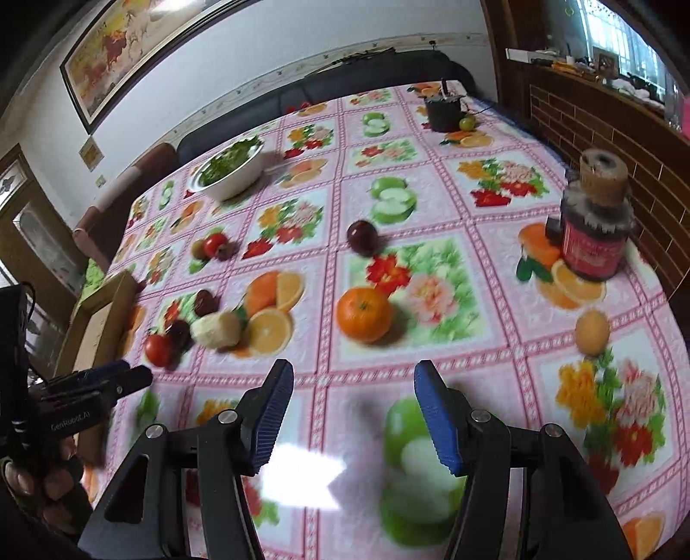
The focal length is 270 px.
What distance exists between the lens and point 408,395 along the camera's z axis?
141 mm

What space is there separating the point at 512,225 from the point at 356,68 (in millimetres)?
1434

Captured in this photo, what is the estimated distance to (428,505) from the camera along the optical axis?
9.8cm

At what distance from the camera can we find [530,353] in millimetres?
130

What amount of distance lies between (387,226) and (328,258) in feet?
0.20

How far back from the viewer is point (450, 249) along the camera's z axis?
197mm

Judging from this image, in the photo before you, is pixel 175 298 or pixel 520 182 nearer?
pixel 520 182

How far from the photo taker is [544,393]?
11.2cm

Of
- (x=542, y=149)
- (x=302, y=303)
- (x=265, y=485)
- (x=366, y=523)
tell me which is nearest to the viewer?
(x=366, y=523)

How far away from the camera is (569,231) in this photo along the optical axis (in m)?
0.13

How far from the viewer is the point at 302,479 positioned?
0.12 m

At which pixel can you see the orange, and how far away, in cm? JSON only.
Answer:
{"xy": [363, 313], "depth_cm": 15.3}

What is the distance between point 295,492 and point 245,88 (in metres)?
1.91

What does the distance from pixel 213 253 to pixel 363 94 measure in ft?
1.47

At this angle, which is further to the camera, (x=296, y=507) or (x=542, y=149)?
(x=542, y=149)

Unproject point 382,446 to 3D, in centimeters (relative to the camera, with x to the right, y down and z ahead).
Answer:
(1.6, 8.1, 12.6)

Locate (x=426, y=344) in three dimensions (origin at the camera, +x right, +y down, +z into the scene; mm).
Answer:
(46, 30, 158)

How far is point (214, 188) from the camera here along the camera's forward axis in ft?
1.10
